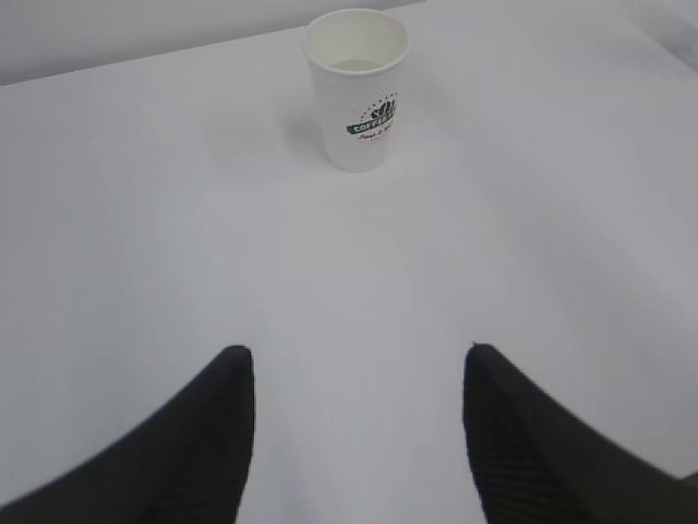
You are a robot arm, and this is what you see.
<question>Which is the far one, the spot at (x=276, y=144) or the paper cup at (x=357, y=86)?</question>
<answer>That would be the spot at (x=276, y=144).</answer>
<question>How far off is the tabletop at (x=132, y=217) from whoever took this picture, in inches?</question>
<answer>Around 17.9 in.</answer>
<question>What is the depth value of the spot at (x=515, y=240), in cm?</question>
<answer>Somewhere near 43.3 cm.</answer>
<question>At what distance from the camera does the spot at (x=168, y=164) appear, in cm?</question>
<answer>That's 49.4 cm.</answer>
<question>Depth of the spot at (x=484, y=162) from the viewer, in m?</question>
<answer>Depth: 0.489 m.</answer>
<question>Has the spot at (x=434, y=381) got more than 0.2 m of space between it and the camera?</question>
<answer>yes</answer>
